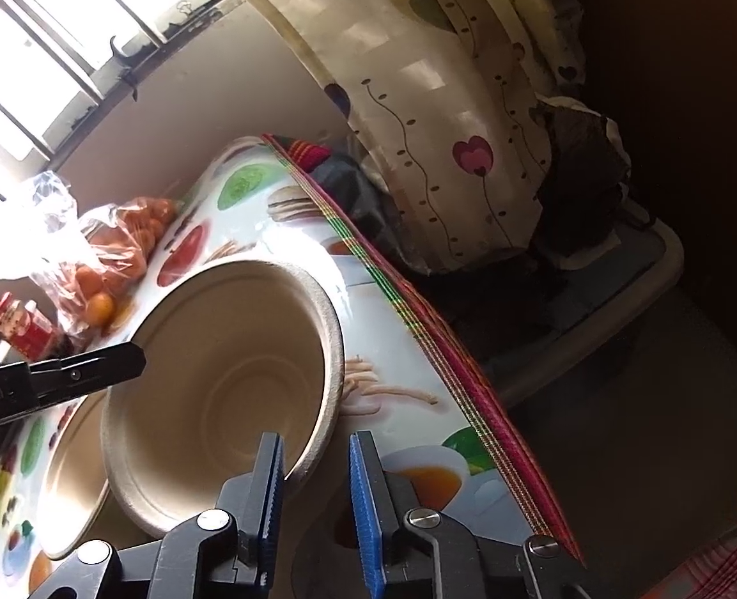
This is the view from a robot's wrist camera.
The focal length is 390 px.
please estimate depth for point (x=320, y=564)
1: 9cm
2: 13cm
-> 2
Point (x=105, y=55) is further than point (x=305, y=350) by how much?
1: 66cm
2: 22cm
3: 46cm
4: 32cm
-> 4
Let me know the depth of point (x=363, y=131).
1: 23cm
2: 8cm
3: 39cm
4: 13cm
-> 3
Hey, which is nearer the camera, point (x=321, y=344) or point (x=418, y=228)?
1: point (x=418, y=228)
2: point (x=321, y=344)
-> 2
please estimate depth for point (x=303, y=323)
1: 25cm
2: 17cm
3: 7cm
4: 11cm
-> 2
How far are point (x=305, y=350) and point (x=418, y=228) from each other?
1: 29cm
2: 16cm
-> 1
